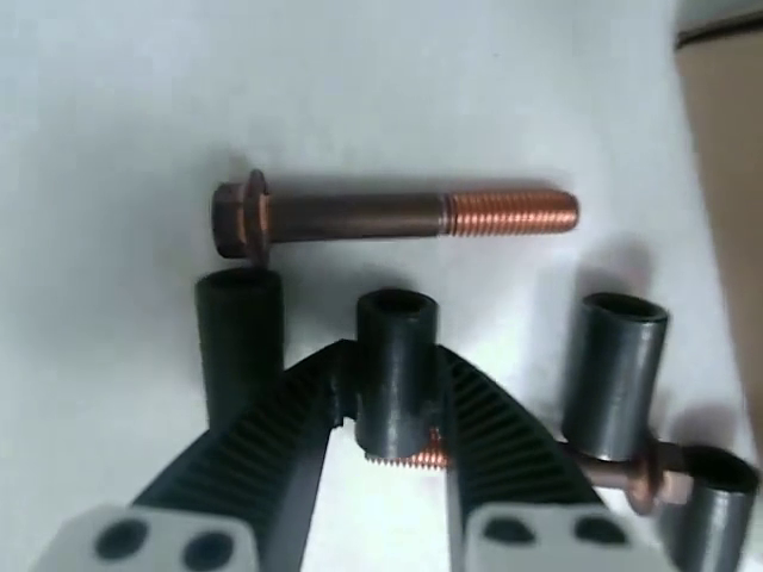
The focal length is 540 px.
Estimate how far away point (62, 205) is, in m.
0.14
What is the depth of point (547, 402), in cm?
16.2
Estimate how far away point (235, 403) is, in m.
0.14
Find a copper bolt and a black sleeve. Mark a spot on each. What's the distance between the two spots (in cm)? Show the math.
Copper bolt: at (394, 215), depth ≈ 13.0 cm
Black sleeve: at (396, 386), depth ≈ 12.5 cm
Difference in the image plane ≈ 4.1 cm
Depth difference = 13.0 - 12.5 = 0.5 cm
Total distance = √(difference in the image plane² + depth difference²) = √(4.1² + 0.5²) = 4.1 cm
